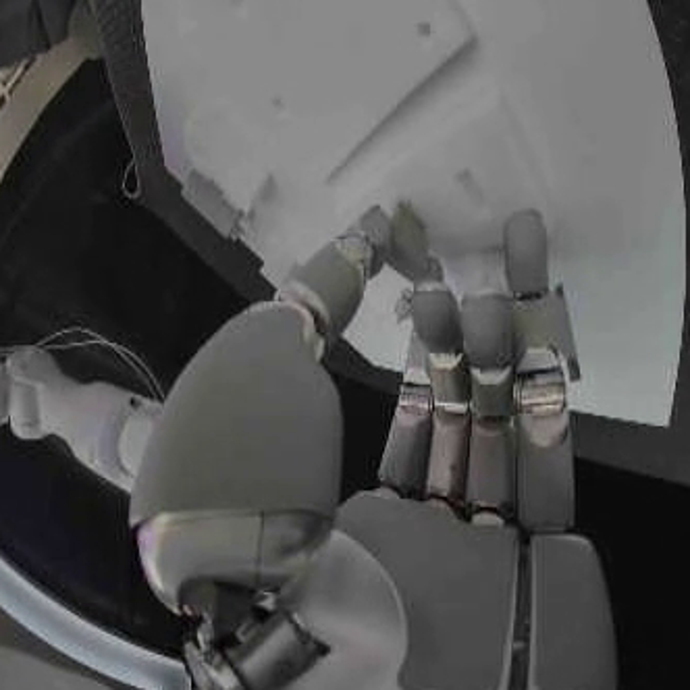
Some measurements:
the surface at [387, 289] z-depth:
22 cm
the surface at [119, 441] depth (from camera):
29 cm
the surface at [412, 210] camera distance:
13 cm
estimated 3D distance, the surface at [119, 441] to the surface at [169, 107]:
32 cm
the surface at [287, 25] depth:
8 cm
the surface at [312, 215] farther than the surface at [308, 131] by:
7 cm
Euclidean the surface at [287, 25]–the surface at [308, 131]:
5 cm
